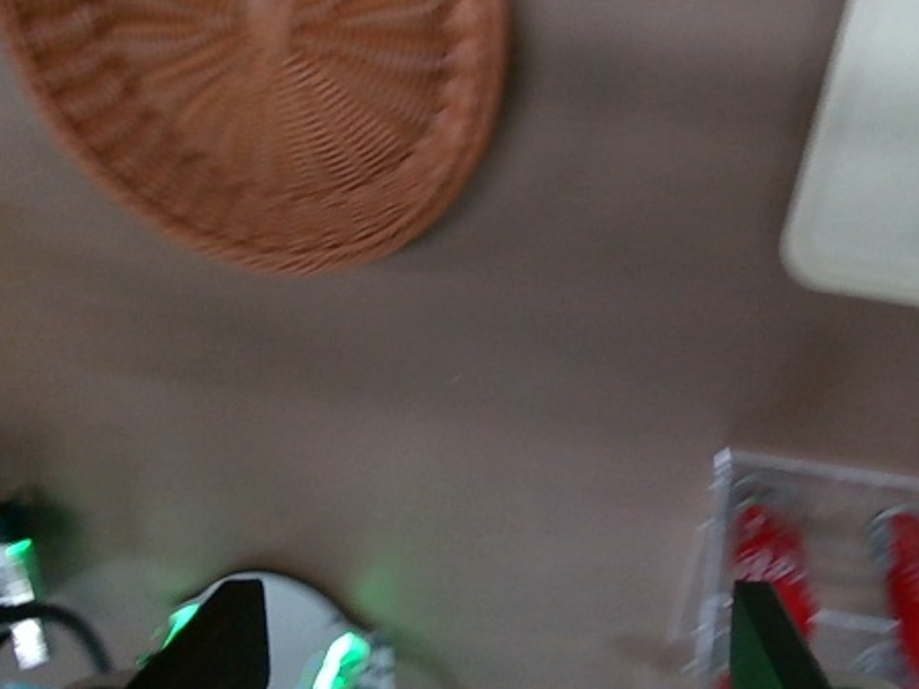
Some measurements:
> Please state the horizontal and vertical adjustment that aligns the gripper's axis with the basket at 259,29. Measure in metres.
left 0.169 metres, up 0.185 metres
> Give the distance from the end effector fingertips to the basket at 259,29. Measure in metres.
0.426 metres
